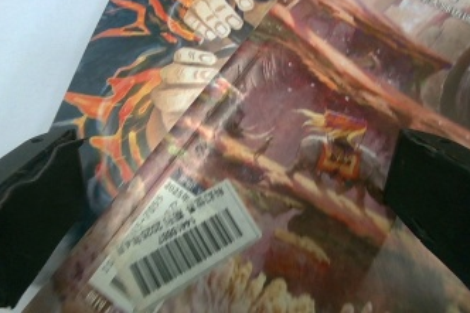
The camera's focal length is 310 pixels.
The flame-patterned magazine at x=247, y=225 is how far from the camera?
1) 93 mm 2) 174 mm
1
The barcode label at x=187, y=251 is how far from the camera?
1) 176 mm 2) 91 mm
2
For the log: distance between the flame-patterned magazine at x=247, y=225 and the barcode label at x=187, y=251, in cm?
1.9 cm.
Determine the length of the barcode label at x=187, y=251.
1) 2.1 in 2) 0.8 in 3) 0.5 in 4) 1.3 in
4
